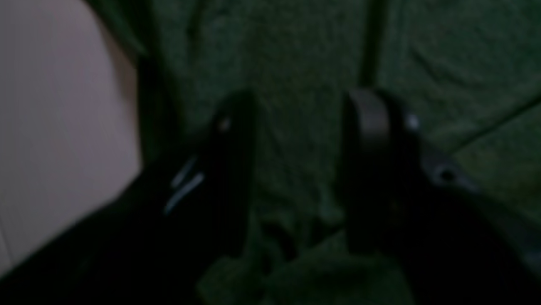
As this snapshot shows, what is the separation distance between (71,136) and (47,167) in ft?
0.062

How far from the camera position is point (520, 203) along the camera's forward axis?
0.546 feet

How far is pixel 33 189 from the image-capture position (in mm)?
203

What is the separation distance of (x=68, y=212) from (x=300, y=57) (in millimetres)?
138

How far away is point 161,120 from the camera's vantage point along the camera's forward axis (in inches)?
7.96

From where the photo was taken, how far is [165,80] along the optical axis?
205 mm

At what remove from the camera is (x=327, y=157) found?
0.187 metres

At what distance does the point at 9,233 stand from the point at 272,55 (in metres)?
0.155

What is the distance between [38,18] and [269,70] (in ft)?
0.445

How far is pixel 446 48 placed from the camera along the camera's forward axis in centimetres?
19.1

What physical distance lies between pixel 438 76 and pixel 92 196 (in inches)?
7.15

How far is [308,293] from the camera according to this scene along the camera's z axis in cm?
17.1

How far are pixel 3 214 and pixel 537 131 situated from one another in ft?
0.858

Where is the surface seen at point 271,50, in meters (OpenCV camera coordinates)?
(0.001, -0.054, 0.206)

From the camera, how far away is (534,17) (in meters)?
0.188

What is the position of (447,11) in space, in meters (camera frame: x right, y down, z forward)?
(0.094, -0.075, 0.196)

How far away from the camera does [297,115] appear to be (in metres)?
0.195

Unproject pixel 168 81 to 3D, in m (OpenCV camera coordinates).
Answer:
(-0.051, -0.036, 0.203)
